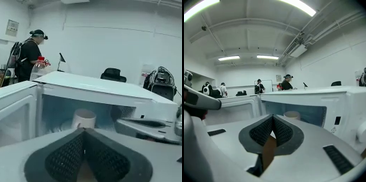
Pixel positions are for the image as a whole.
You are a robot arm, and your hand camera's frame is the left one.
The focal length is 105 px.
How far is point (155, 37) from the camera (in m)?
2.138
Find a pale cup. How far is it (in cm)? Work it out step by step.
Position in the image: (83, 120)
Edge pixels: (73, 118), (96, 119)
Size in the image = √((96 − 73)² + (119 − 118)²) = 23 px
True size ≈ 7.8 cm
Depth = focal length × true size ÷ size in the image = 105 × 7.8 ÷ 23 = 35.6 cm
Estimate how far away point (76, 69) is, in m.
3.015
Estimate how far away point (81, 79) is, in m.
0.441
